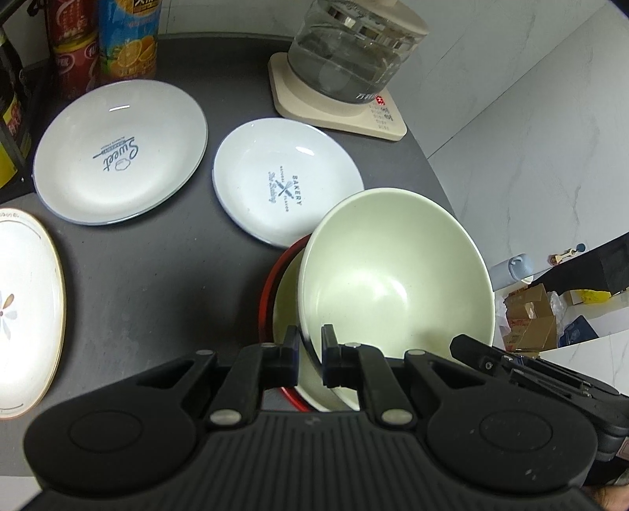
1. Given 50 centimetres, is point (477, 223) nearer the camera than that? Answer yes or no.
No.
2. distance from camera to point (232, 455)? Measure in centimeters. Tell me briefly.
Around 4.6 centimetres.
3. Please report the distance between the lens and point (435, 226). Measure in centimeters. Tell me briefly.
Roughly 19.4 centimetres from the viewpoint.
